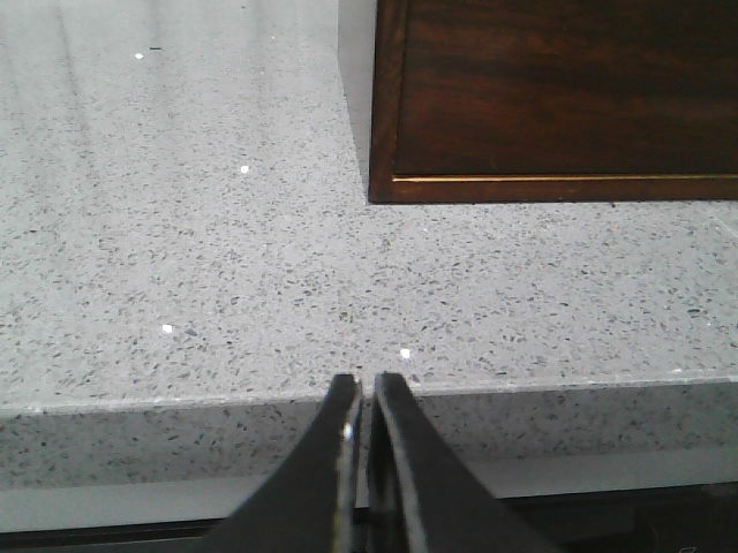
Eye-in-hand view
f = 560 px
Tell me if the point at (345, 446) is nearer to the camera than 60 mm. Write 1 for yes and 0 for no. 0
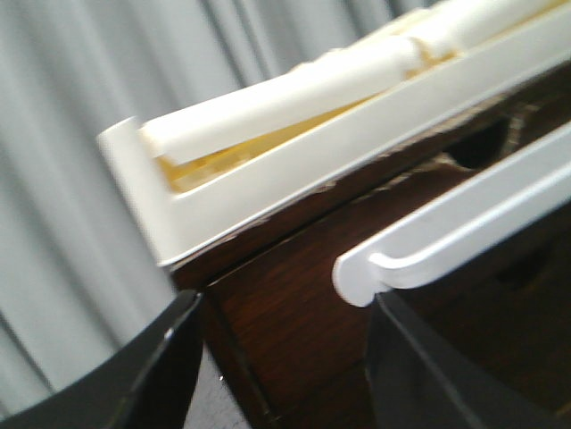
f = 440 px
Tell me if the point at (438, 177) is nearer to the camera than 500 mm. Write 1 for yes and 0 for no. 1
